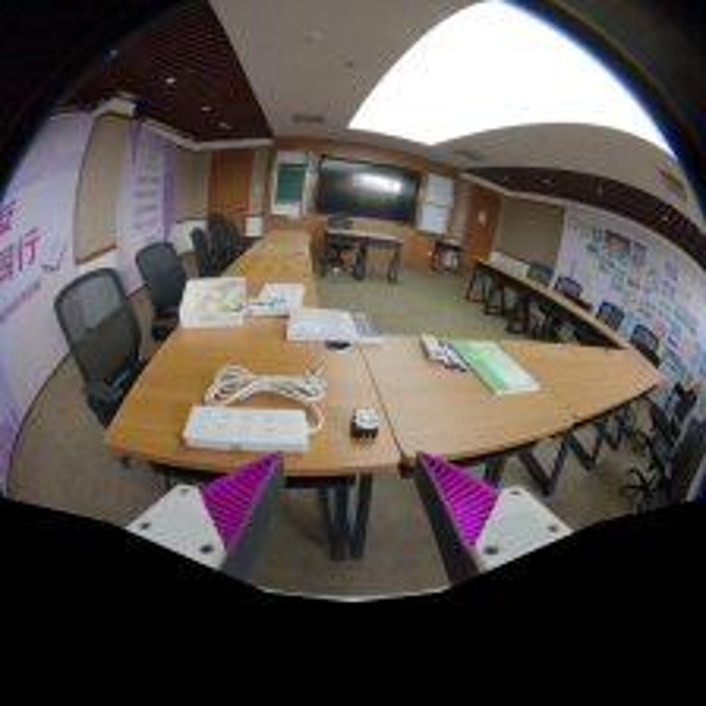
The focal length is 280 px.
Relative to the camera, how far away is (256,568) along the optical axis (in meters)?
0.743

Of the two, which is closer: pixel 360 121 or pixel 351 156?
pixel 360 121

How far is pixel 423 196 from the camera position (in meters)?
5.397

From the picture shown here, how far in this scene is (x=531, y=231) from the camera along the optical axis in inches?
199.97

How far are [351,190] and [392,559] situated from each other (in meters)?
5.905

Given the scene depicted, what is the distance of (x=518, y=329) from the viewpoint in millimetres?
3530

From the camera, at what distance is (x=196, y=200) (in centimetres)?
443.5

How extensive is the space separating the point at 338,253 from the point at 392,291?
1383mm

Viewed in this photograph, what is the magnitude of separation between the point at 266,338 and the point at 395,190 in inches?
225.21

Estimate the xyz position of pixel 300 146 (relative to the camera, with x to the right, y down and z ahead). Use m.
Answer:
(-1.053, -4.128, 4.320)

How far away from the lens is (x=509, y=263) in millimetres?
6012

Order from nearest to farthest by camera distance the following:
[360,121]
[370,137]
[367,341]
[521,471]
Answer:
1. [367,341]
2. [521,471]
3. [360,121]
4. [370,137]

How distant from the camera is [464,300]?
427.9 centimetres

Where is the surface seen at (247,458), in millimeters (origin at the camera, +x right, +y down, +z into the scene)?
(-176, 177, 411)

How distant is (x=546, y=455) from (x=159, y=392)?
2123mm

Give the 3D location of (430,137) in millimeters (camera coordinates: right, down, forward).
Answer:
(1242, -3476, 3296)

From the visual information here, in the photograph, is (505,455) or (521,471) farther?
(521,471)

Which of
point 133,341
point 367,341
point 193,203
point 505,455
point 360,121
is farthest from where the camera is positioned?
point 193,203

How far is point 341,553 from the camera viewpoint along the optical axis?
2.787ft

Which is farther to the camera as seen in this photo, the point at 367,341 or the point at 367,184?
the point at 367,184

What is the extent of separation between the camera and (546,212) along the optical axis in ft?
14.563

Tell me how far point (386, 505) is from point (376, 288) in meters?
3.383

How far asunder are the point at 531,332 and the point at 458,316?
129.3 cm
